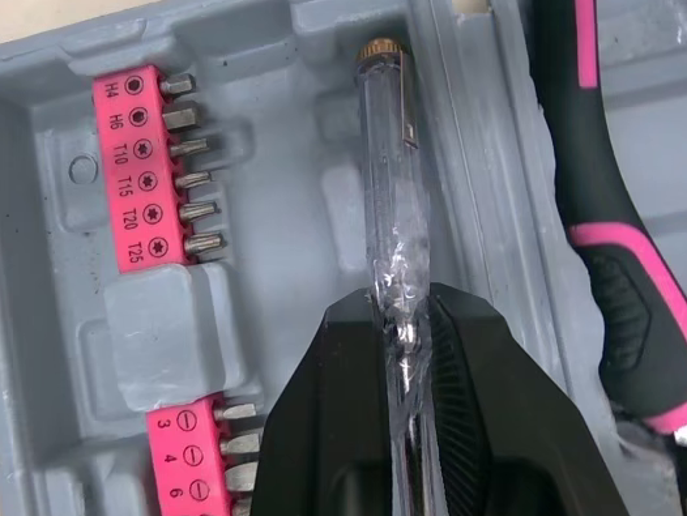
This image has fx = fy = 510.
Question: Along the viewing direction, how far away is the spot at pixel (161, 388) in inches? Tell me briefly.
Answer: Roughly 4.4 in from the viewpoint.

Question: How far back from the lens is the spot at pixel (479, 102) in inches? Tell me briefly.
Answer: Approximately 4.2 in.

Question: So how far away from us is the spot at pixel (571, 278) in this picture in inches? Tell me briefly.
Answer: 4.0 in.

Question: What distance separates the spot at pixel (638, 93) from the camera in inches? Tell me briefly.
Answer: Looks like 4.2 in.

